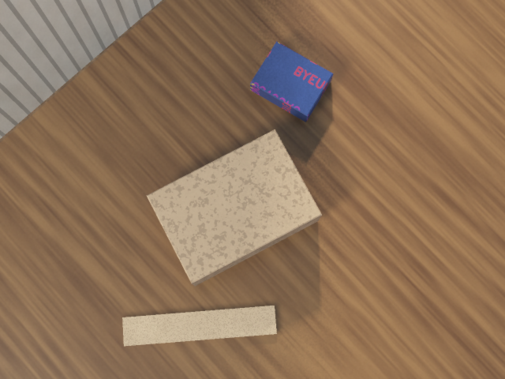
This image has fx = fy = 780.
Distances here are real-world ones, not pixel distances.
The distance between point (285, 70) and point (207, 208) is 125 millimetres.
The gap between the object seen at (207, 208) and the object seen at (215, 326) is 19 millimetres.
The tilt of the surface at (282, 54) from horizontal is 0 degrees.
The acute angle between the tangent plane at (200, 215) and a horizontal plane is 0 degrees.
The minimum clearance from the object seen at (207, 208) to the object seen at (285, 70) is 25 millimetres.
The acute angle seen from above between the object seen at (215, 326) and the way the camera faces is 86 degrees.
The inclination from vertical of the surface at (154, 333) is 90 degrees.
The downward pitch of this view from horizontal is 80 degrees.
